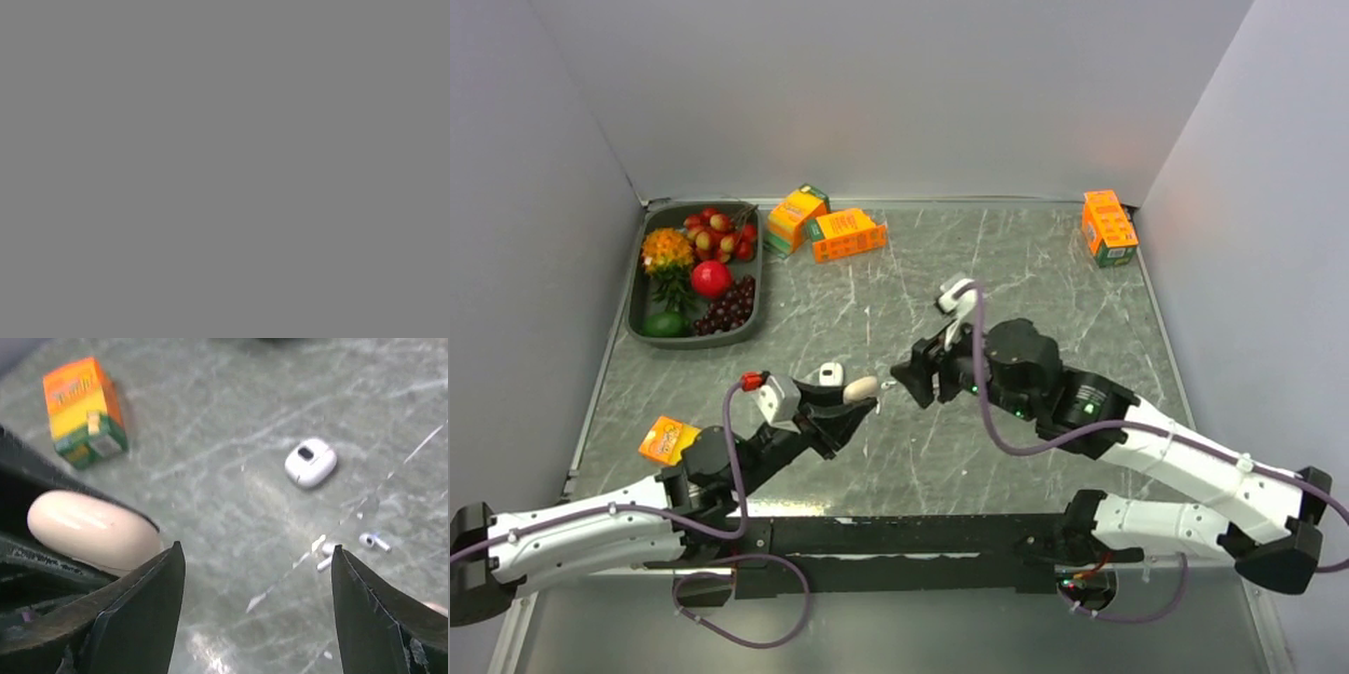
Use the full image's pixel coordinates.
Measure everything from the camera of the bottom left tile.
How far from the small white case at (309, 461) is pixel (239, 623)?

around 18.0cm

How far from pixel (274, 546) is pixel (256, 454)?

around 11.2cm

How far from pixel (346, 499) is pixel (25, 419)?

around 44.9cm

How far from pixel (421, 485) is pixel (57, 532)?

around 36.9cm

